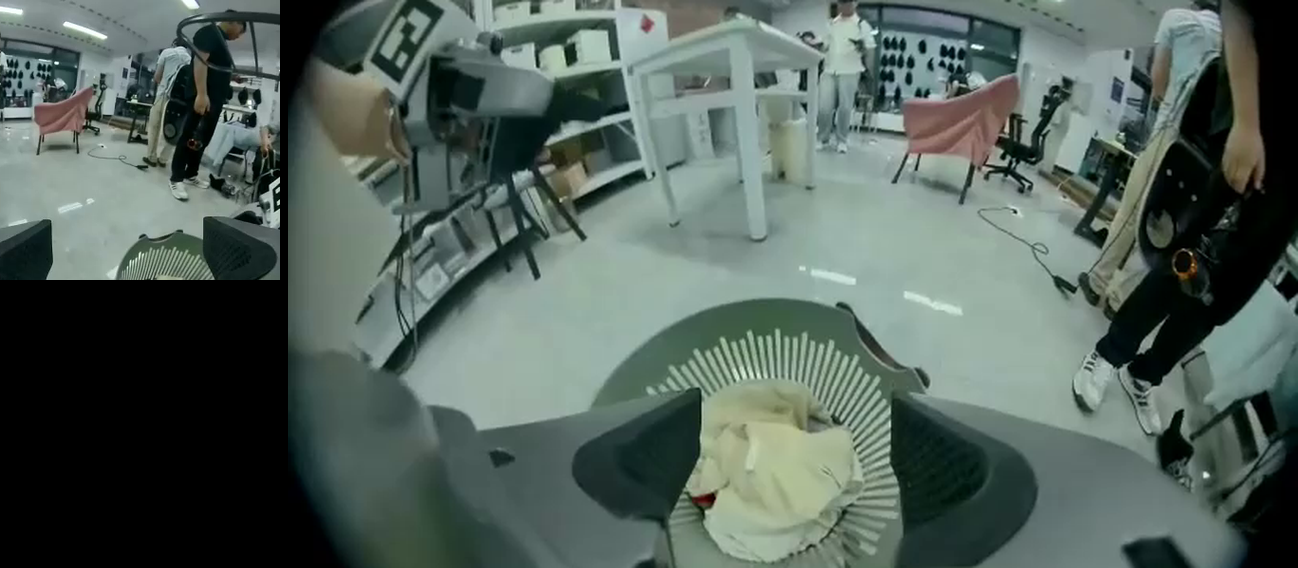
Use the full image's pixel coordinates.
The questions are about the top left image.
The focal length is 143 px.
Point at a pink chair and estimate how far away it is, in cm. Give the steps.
Pixel: (64, 114)
Edge pixels: (35, 121), (86, 120)
Apparent size = √((86 - 35)² + (121 - 120)²) = 51 px
Physical size ≈ 61.7 cm
Depth = focal length × physical size / apparent size = 143 × 61.7 / 51 = 173.0 cm
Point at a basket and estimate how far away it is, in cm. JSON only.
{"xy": [145, 270], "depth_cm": 39.7}
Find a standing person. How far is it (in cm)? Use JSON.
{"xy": [204, 98], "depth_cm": 87.5}
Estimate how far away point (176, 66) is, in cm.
131.5
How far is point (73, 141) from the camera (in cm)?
231.9
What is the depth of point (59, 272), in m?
0.439
